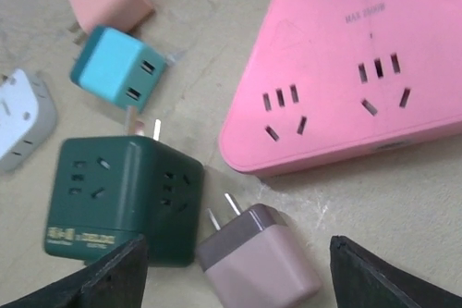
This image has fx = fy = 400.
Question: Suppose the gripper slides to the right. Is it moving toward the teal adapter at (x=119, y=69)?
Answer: Nope.

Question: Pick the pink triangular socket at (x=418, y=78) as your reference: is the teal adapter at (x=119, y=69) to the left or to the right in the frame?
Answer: Left.

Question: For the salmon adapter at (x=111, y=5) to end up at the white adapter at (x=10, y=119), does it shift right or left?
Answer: Left.

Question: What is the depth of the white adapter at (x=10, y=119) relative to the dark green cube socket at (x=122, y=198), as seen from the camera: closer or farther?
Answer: Farther.

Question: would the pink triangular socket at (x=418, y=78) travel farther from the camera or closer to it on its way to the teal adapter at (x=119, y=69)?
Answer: Farther.

